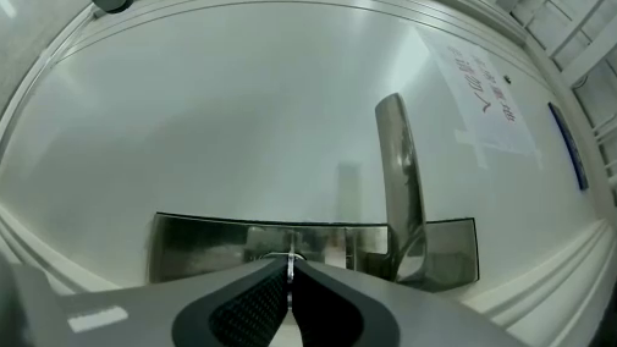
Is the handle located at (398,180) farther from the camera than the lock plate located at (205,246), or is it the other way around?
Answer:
lock plate
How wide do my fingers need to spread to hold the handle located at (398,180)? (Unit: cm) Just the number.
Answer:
2.3
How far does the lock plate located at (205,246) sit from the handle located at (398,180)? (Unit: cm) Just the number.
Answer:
15.5
